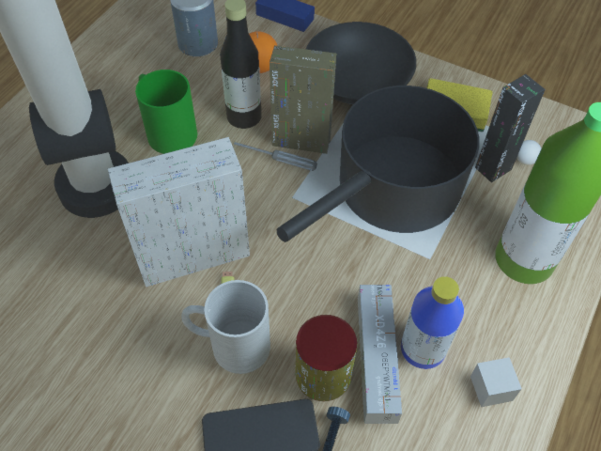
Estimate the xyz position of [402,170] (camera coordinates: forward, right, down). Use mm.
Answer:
(1120, 164, -88)

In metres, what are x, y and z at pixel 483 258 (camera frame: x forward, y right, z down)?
(1.034, 0.271, 0.049)

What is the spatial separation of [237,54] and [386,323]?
1.502ft

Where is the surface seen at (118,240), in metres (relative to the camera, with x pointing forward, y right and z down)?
(1.045, -0.274, 0.022)

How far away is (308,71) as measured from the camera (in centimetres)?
100.1

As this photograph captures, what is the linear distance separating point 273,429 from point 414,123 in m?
0.54

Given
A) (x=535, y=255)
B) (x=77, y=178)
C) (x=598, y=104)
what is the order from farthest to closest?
1. (x=77, y=178)
2. (x=535, y=255)
3. (x=598, y=104)

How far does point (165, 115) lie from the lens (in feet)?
3.49

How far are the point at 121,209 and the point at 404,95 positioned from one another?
1.595ft

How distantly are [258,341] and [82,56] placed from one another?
2.283 ft

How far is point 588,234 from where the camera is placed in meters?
1.06

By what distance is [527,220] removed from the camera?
2.996ft

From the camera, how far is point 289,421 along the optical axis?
884 mm

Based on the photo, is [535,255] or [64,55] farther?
[535,255]

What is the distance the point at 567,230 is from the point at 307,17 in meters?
0.65

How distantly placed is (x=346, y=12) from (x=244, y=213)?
1524 millimetres

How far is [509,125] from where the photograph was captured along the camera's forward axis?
1009 millimetres

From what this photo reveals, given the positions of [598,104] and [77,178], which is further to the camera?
[77,178]

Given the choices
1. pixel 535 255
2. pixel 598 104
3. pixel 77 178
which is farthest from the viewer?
pixel 77 178

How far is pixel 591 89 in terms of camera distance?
2096 mm

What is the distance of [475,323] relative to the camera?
974 millimetres

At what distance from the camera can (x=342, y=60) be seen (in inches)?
49.55
